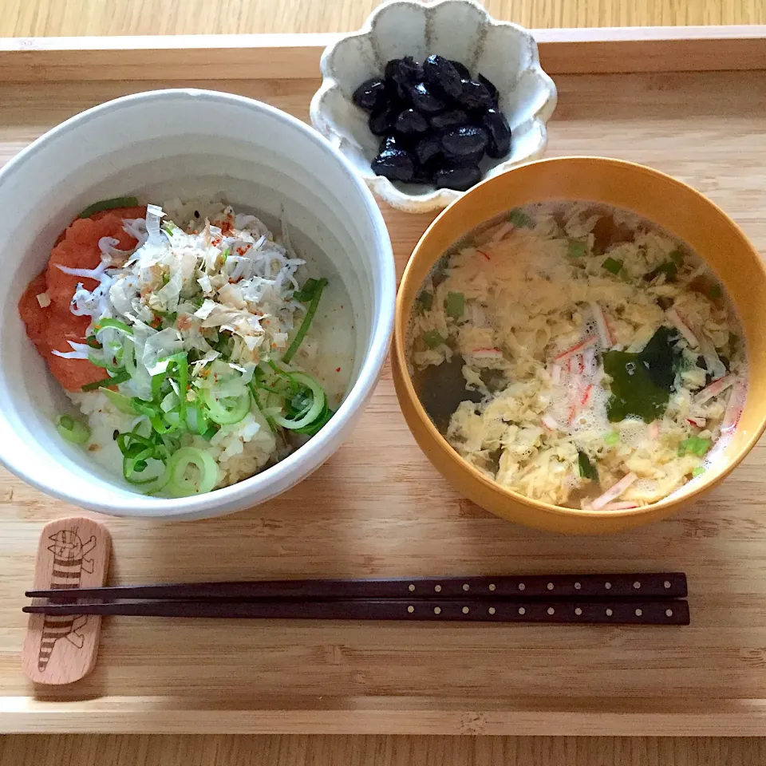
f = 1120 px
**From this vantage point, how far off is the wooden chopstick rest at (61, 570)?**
0.383 m.

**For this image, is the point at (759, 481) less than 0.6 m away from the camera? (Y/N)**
Y.

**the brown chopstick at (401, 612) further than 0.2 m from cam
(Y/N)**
Y.

